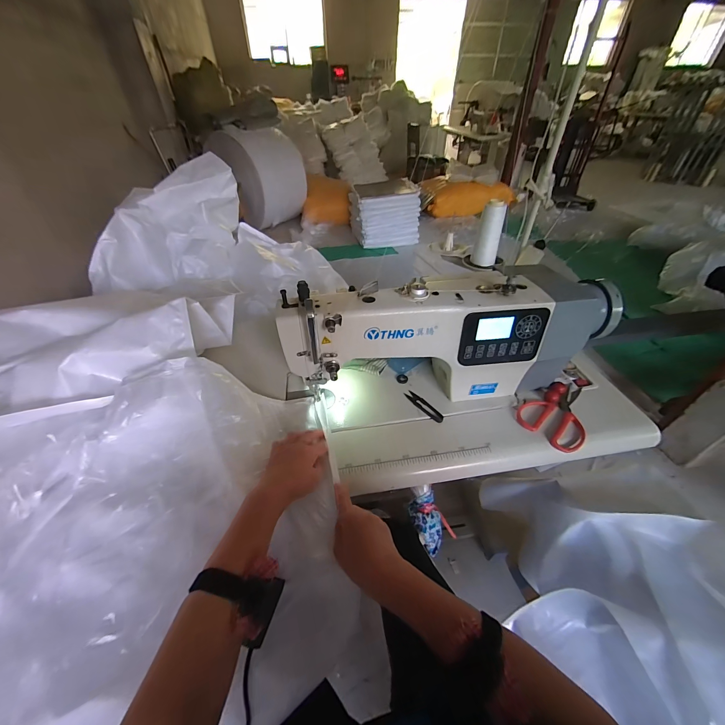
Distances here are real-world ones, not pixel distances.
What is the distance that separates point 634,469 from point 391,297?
815mm

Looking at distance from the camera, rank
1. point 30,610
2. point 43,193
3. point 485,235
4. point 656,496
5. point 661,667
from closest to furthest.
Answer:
point 30,610 < point 661,667 < point 656,496 < point 485,235 < point 43,193

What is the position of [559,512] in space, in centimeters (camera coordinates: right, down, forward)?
(47.0, 35.8, 73.5)

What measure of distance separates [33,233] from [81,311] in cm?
134.5

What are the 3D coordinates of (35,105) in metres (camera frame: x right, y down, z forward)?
(-1.657, -1.305, 1.559)

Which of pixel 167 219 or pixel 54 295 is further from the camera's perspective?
pixel 54 295

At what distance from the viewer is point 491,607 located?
1.012 metres

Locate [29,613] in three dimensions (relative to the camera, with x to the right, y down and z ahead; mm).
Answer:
(-435, 328, 401)

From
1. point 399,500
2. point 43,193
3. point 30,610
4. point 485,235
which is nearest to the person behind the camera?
point 30,610

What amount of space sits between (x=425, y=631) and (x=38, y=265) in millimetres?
2225

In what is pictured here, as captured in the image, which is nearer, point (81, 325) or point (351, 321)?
point (351, 321)

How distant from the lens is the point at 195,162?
1307mm

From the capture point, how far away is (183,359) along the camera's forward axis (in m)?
0.517

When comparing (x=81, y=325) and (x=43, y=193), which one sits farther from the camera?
(x=43, y=193)

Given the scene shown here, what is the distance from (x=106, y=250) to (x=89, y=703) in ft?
3.747

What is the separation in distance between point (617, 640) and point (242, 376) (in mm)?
901

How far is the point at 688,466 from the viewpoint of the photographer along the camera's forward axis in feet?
4.150

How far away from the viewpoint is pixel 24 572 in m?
0.427

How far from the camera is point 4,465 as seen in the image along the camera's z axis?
45.9cm

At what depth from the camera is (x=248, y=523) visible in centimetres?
38.2

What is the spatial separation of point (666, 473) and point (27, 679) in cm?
189.4

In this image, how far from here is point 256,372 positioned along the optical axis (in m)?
0.716

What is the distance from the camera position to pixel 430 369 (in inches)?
28.18
